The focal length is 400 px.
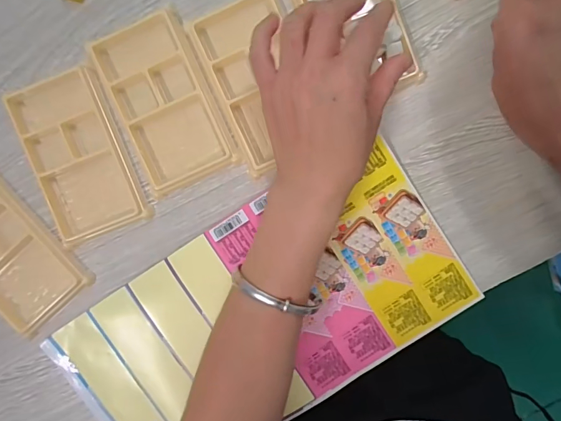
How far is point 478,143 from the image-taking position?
32.9 centimetres

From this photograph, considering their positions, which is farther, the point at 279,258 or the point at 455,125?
the point at 455,125

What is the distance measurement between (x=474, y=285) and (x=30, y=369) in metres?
0.391

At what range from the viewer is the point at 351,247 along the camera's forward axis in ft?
1.090

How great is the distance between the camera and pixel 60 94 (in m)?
0.347

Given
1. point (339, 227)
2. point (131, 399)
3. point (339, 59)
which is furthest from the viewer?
point (131, 399)

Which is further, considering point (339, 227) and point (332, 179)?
point (339, 227)

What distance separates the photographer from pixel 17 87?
1.151ft

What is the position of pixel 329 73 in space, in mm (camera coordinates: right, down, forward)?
(30, -83, 248)

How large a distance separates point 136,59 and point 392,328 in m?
0.312

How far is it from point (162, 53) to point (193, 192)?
119mm

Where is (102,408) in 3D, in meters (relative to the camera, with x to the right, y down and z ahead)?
(-0.154, 0.172, 0.347)

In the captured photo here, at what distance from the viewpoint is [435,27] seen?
33.0 cm

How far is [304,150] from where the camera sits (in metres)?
0.268

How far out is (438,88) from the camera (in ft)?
1.089

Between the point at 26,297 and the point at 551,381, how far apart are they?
3.980 feet

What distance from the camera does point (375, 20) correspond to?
0.262m

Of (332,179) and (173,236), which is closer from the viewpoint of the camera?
(332,179)

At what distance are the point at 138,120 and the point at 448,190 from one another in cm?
26.2

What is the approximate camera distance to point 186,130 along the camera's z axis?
1.114 ft

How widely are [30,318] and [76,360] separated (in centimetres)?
5.2

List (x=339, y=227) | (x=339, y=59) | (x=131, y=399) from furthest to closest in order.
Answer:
(x=131, y=399), (x=339, y=227), (x=339, y=59)

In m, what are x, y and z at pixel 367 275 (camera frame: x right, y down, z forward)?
(0.072, 0.054, 0.333)
